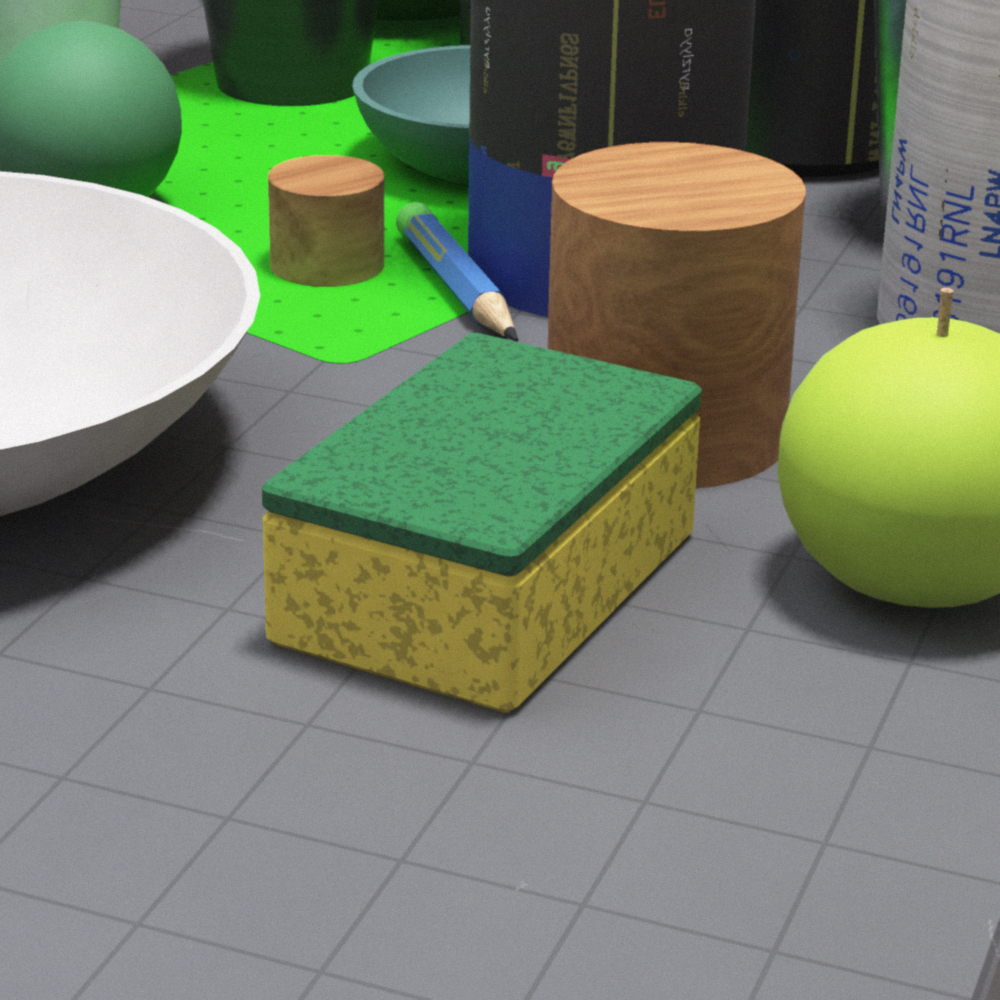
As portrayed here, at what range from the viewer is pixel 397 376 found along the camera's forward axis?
0.649 m

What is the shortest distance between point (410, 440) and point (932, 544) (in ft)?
0.361

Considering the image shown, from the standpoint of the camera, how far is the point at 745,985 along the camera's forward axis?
431mm

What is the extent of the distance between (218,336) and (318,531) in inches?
4.12

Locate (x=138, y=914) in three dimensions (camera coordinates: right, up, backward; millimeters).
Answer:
(-64, -73, -445)

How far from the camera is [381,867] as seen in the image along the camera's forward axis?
1.506 ft

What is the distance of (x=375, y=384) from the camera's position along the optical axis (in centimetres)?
64.5

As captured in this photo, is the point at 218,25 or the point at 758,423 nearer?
the point at 758,423

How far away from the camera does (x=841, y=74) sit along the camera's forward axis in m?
0.765

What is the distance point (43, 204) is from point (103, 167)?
0.058 metres

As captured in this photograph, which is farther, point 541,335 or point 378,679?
point 541,335

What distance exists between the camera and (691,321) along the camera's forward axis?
0.576m

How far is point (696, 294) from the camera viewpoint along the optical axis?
57.3cm

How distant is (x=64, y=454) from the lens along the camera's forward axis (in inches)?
20.94

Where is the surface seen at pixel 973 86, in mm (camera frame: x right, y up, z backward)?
(116, 101, -618)

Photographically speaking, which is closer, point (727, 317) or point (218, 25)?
point (727, 317)

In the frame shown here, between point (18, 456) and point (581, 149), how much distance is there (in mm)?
200
